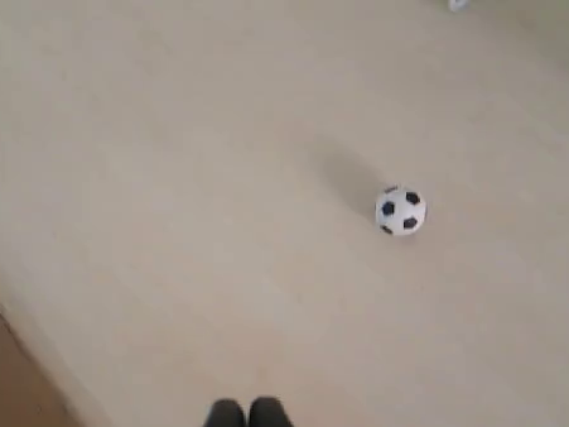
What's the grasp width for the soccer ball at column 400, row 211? approx. 3.4 cm
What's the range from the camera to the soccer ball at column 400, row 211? approx. 44.2 cm
